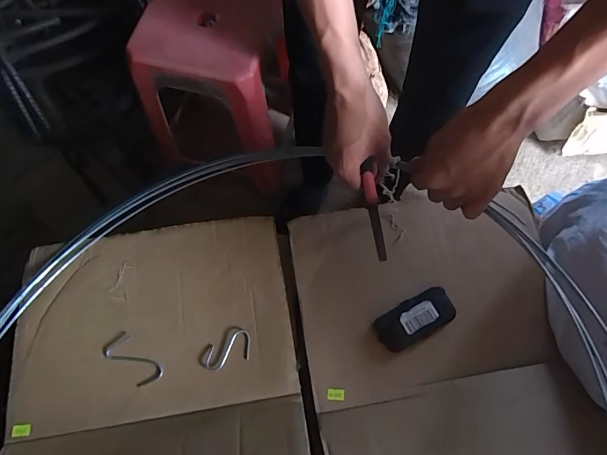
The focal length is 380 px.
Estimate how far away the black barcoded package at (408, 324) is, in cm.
51.7
